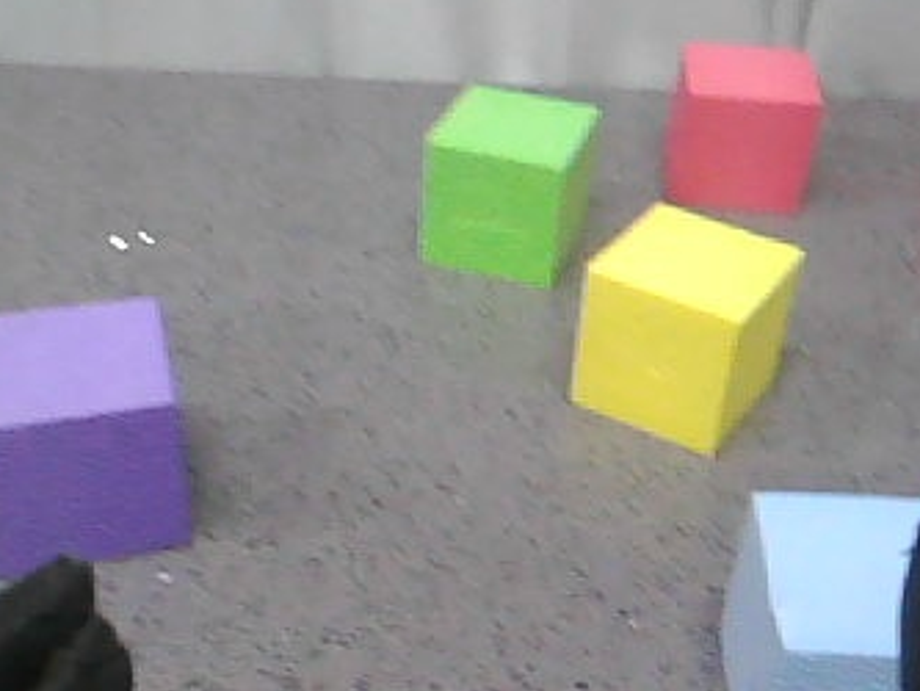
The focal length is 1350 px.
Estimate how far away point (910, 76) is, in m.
0.764
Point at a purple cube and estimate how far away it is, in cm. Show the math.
Pixel: (67, 415)
Edges: (51, 306), (92, 560)
Span in pixels = √((92 − 51)² + (560 − 306)²) = 257 px
True span ≈ 8.2 cm
Depth = focal length × true span / span in pixels = 1350 × 8.2 / 257 = 43.1 cm
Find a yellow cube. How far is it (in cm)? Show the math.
Pixel: (689, 297)
Edges: (645, 430), (714, 223)
Span in pixels = √((714 − 645)² + (430 − 223)²) = 218 px
True span ≈ 8.1 cm
Depth = focal length × true span / span in pixels = 1350 × 8.1 / 218 = 50.2 cm
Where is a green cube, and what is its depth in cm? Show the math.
Pixel: (509, 153)
Edges: (489, 275), (520, 92)
Span in pixels = √((520 − 489)² + (275 − 92)²) = 186 px
True span ≈ 8.1 cm
Depth = focal length × true span / span in pixels = 1350 × 8.1 / 186 = 58.8 cm
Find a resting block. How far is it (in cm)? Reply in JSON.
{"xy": [810, 614], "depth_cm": 35.6}
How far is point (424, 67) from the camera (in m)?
0.742
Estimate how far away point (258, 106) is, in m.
0.706
